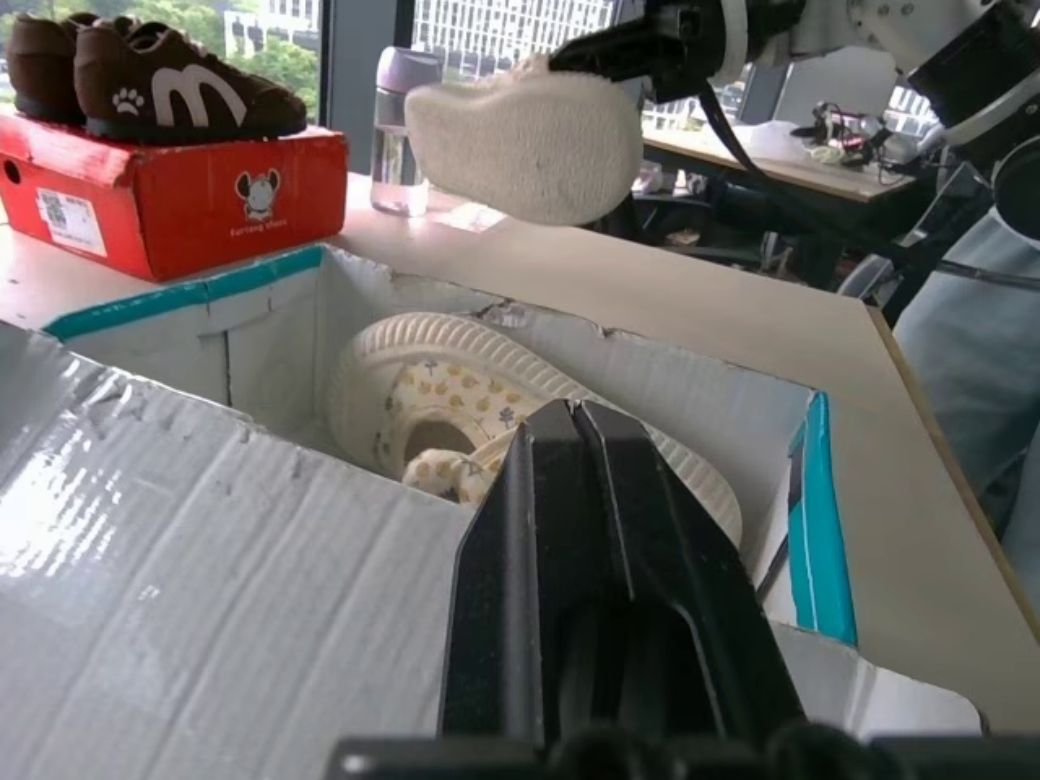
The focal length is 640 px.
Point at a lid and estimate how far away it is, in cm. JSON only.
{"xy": [407, 69], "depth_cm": 63.5}
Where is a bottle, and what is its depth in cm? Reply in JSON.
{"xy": [398, 182], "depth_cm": 68.1}
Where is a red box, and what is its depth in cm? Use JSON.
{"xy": [156, 212], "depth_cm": 42.0}
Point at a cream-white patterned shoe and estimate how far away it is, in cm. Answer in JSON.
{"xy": [431, 390], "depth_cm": 24.8}
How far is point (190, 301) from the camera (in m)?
0.226
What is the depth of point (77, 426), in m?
0.164
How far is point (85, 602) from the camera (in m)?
0.145
